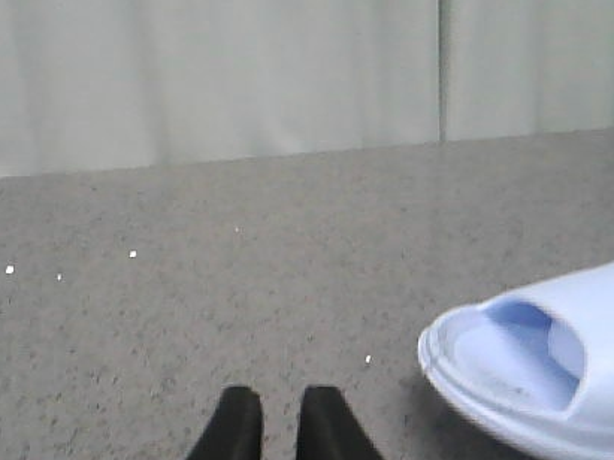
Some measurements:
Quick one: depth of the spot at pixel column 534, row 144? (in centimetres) 65.5 centimetres
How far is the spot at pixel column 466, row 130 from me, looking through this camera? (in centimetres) 67.2 centimetres
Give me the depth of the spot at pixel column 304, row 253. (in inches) 17.8 inches
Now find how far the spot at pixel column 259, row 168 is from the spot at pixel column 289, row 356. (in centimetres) 28.8 centimetres
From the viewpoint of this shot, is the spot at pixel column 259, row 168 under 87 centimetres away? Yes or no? yes
